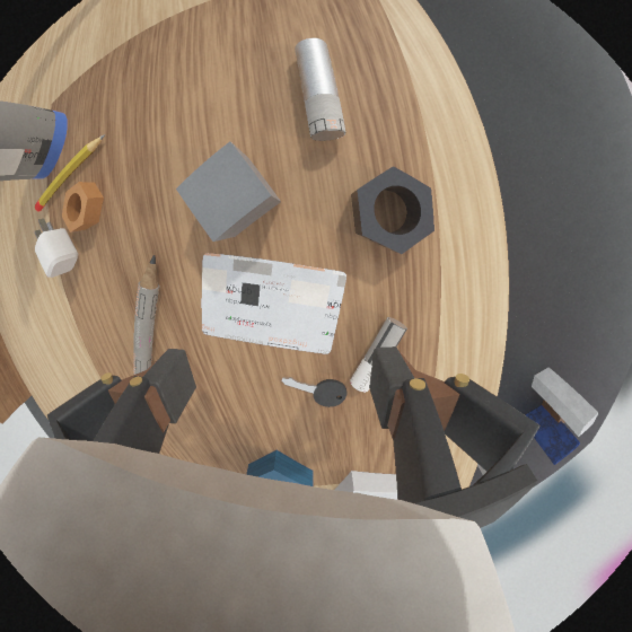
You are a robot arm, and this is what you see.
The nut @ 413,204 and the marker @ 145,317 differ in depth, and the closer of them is the nut.
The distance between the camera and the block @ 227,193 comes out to 3.6 inches.
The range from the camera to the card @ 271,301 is 5.6 inches.
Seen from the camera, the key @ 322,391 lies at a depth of 6.5 inches.
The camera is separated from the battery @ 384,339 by 5.5 inches.
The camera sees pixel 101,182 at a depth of 4.2 inches.
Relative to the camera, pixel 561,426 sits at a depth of 42.2 inches.
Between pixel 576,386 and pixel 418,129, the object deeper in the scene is pixel 576,386.
